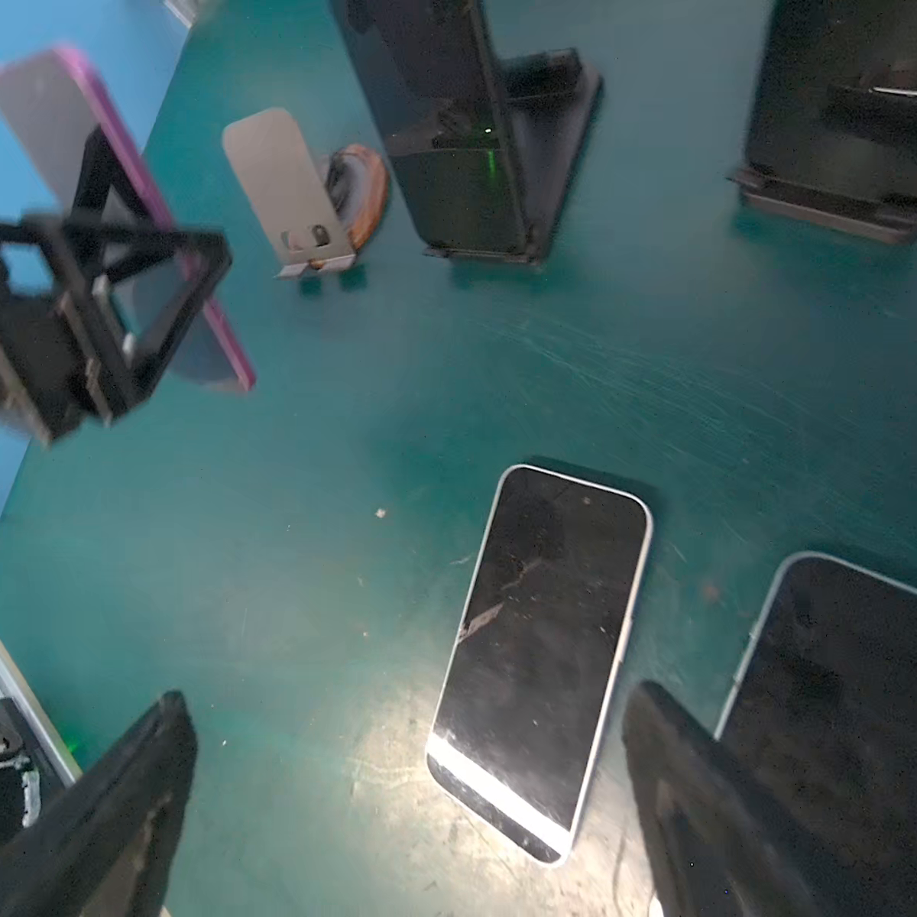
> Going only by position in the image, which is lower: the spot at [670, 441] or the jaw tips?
the jaw tips
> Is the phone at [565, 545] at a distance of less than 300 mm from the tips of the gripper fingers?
yes
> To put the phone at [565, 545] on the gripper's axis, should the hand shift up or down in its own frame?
down
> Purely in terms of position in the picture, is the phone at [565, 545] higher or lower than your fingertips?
higher
